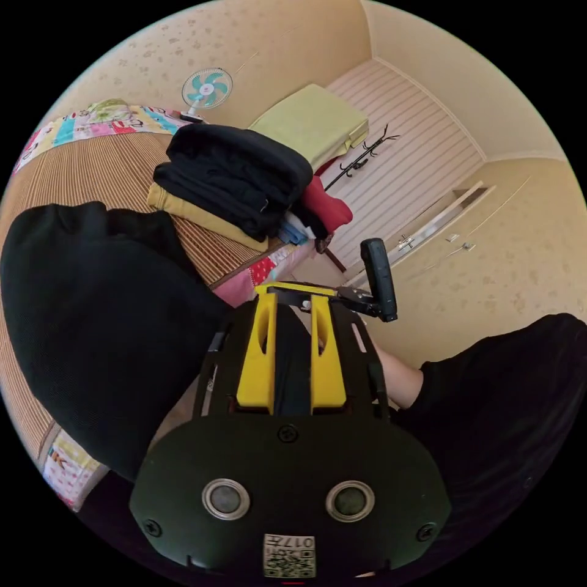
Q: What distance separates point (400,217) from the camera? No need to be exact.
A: 1.9 m.
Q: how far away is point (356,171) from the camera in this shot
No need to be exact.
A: 1.8 m.
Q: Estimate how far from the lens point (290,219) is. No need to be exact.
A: 0.5 m.
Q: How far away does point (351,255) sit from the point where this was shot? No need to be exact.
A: 2.4 m.
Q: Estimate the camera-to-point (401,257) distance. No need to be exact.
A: 1.4 m.
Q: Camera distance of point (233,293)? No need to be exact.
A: 0.3 m.
